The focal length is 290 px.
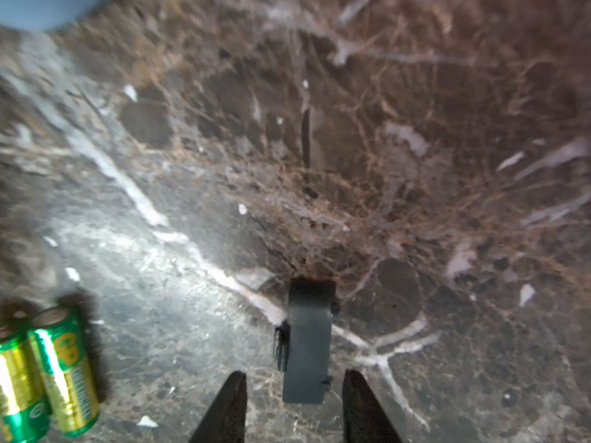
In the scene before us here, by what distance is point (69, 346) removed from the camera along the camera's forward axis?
0.334 feet

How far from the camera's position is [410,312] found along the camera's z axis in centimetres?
11.2

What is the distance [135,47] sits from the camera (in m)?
0.082

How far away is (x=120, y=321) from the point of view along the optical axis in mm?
110

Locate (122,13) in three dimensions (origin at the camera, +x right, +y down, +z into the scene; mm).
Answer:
(-48, -54, 79)

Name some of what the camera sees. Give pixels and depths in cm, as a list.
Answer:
- dark cover (307, 334): 11.1 cm
- marble table (463, 180): 9.6 cm

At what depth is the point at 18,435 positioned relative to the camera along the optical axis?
11.0 cm

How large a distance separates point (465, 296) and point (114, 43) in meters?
0.142

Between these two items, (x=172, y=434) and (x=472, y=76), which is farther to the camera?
(x=172, y=434)

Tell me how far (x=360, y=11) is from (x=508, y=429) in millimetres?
172

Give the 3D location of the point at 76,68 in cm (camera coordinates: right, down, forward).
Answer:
(-6.4, -4.2, 8.3)

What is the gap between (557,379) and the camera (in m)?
0.124

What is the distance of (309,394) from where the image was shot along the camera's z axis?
4.78 inches

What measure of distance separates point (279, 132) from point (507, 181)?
78 mm

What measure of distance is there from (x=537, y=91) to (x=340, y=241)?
7.4 cm

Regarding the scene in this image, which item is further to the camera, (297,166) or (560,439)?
(560,439)

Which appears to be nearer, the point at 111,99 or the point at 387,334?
the point at 111,99

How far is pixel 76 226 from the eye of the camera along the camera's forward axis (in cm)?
9.8
